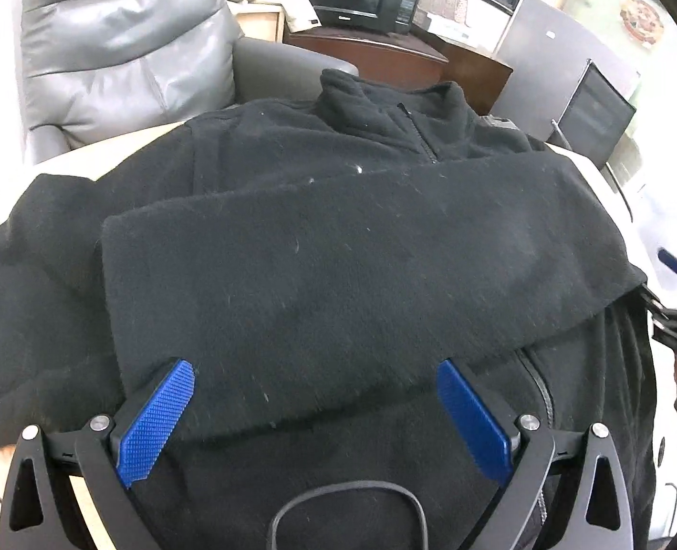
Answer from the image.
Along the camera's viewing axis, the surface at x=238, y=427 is 0.111 m out.
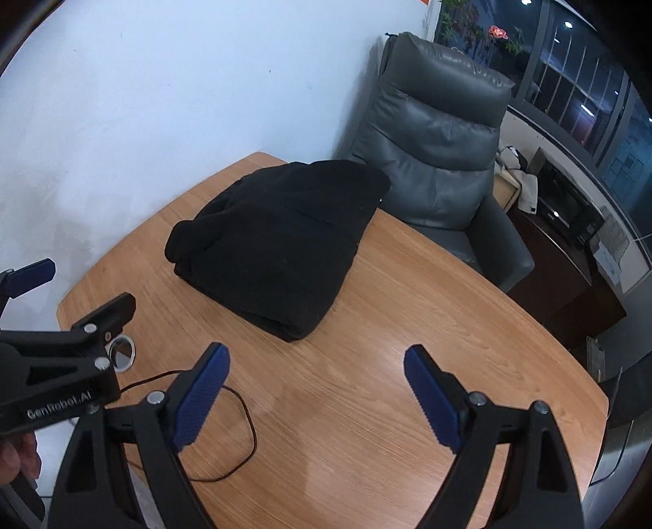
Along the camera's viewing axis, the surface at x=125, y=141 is 0.345 m out.
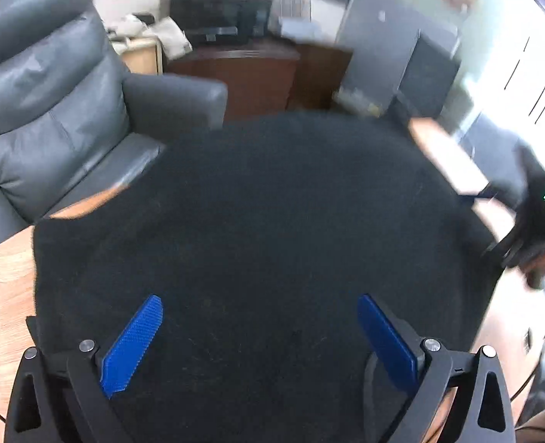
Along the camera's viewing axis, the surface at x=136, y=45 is 0.614 m out.
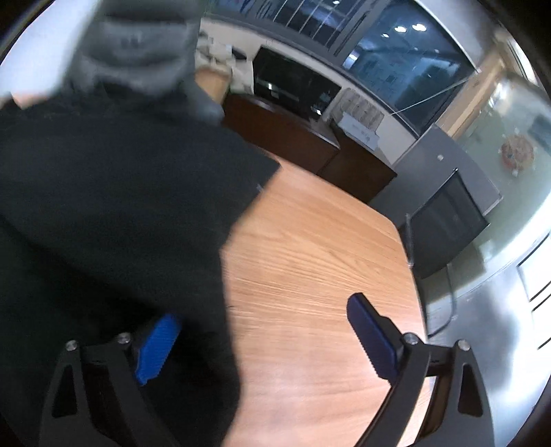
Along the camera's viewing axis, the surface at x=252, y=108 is 1.008 m out.
